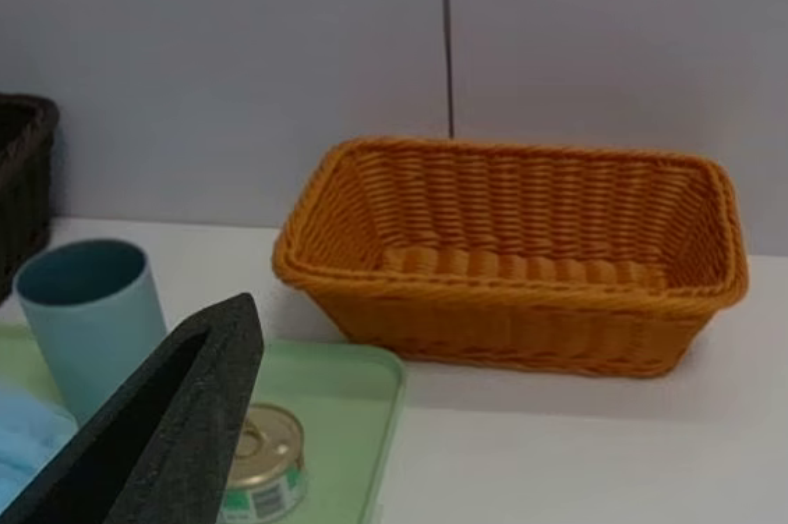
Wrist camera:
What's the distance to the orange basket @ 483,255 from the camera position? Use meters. 0.703
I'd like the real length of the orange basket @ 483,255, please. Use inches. 11.3
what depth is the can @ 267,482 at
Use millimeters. 478
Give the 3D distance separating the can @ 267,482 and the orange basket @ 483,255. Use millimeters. 288
